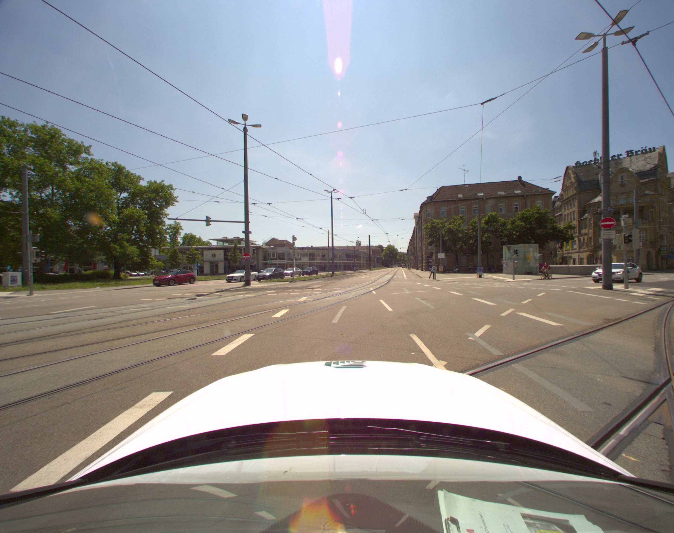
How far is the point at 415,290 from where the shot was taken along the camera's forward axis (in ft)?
49.3

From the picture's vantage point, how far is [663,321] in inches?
261

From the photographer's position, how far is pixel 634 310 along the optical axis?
8137mm

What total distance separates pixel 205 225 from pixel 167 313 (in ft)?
52.0

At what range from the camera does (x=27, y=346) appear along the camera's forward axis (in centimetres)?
495

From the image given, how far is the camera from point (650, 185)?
5453cm

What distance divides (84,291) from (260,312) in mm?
21847

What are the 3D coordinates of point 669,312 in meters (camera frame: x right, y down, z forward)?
(10.13, 1.44, 7.80)

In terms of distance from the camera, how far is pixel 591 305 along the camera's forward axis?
9015mm

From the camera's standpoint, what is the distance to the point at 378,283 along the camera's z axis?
23221mm

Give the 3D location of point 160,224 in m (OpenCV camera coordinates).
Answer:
(-31.51, -6.91, 43.83)

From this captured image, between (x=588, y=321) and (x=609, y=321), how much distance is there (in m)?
0.62

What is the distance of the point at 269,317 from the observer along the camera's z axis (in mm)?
7704

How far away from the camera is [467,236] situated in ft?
152

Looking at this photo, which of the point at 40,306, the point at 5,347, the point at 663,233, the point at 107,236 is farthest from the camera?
the point at 663,233

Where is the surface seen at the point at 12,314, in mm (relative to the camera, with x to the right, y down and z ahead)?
(-11654, 1734, 8936)

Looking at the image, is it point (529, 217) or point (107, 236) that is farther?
point (529, 217)

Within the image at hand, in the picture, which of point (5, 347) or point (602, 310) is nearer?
point (5, 347)

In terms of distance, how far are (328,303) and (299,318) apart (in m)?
3.22

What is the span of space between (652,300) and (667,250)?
253 ft

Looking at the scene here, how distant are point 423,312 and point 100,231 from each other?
154 ft

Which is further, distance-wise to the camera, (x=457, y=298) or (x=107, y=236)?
(x=107, y=236)

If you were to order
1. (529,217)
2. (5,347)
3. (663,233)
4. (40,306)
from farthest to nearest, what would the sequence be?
(663,233) → (529,217) → (40,306) → (5,347)
